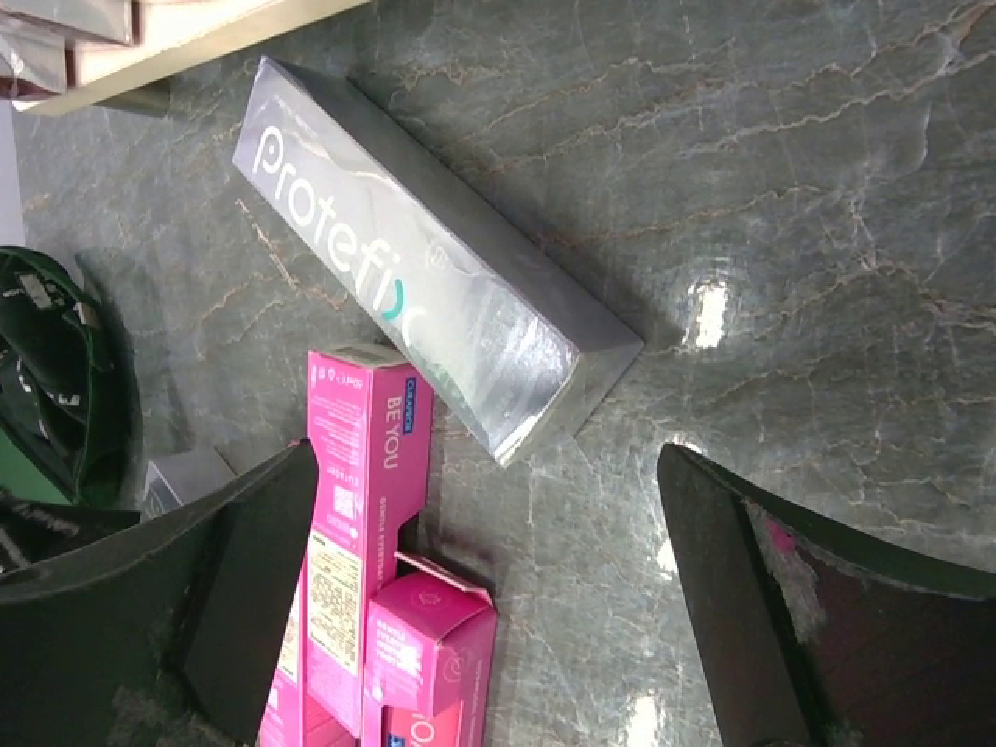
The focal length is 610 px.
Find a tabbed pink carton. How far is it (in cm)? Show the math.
Position in the image: (430, 621)
Edge pixels: (367, 650), (490, 656)
Span in the image = sqrt((490 - 367)^2 + (656 - 650)^2) = 123 px
Real span ≈ 4.8 cm
Depth = focal length * real span / span in the image = 610 * 4.8 / 123 = 23.8 cm
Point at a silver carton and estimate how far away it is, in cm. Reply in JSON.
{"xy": [520, 350], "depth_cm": 16.6}
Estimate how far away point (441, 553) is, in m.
0.252
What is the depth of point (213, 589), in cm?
9.6
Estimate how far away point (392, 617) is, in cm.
22.8
